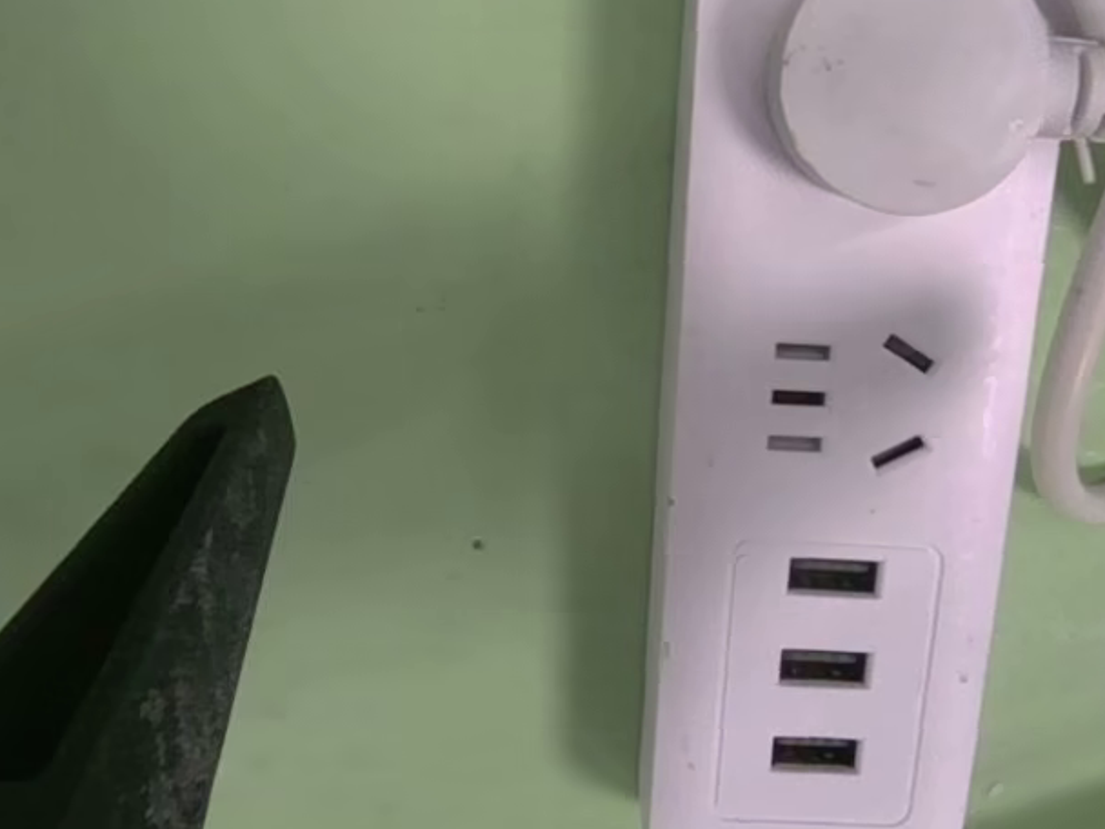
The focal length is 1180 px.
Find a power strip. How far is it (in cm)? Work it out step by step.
Position in the image: (856, 313)
Edges: (668, 348), (1027, 370)
Apparent span = sqrt((1027 - 668)^2 + (370 - 348)^2) = 360 px
Real span: about 4.9 cm
Depth = focal length * real span / apparent span = 1180 * 4.9 / 360 = 16.1 cm
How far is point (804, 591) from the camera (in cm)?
16.6
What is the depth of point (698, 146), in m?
0.150
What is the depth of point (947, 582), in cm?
16.6
